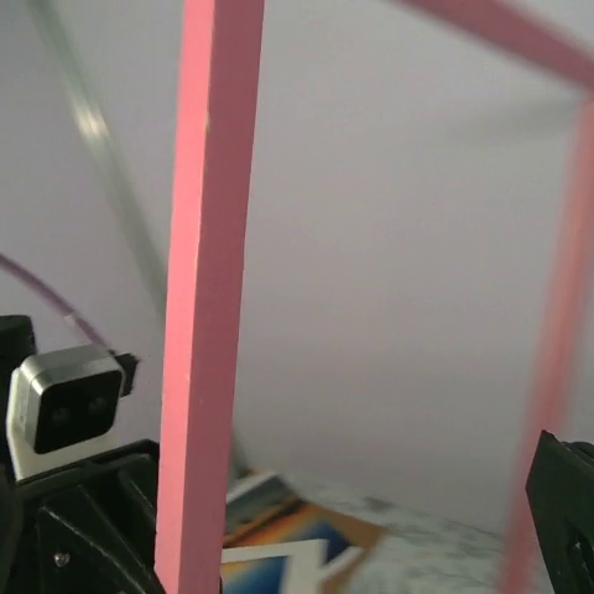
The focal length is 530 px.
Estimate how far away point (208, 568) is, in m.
0.20
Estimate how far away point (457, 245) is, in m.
0.56
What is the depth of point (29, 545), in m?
0.23
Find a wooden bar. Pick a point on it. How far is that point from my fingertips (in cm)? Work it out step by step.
Where the fingertips would meet: pixel (270, 490), depth ≈ 9.5 cm
Wooden bar: pixel (223, 197), depth ≈ 16.6 cm
Ahead = object depth − fingertip depth = 16.6 − 9.5 = 7.1 cm
Right of the fingertips ≈ -1.3 cm
Down from the fingertips ≈ -6.7 cm
Straight-line distance = √(ahead² + right² + down²) = √(7.1² + (-1.3)² + (-6.7)²) = 9.8 cm
